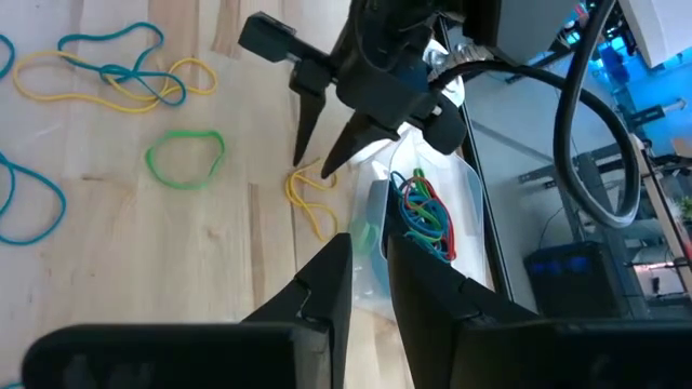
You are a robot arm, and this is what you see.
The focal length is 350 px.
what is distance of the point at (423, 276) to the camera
Approximately 0.079 meters.
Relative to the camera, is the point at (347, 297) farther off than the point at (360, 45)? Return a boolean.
false
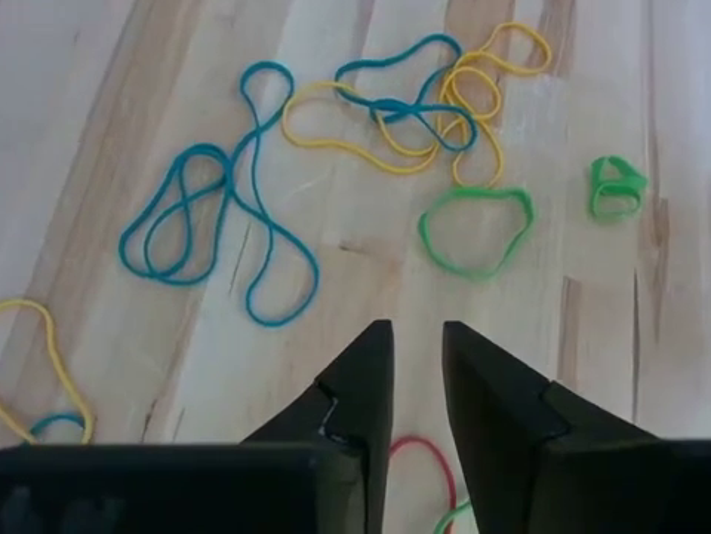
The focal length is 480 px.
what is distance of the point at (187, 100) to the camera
Approximately 0.249 meters.
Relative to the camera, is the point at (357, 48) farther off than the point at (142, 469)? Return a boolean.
true
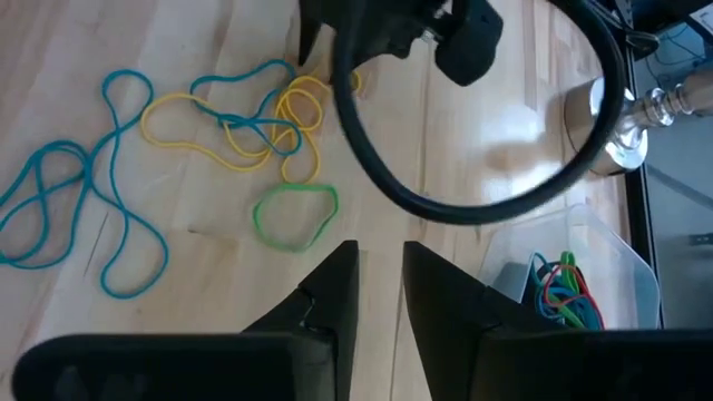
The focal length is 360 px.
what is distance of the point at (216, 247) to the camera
Approximately 0.235 meters.
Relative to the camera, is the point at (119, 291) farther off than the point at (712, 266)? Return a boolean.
false
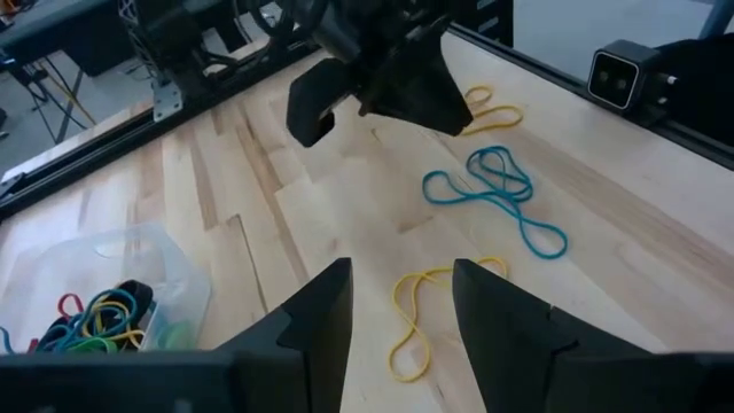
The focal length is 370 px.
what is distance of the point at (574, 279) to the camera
Approximately 0.258 meters.
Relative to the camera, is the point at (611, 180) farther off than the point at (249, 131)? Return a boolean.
false
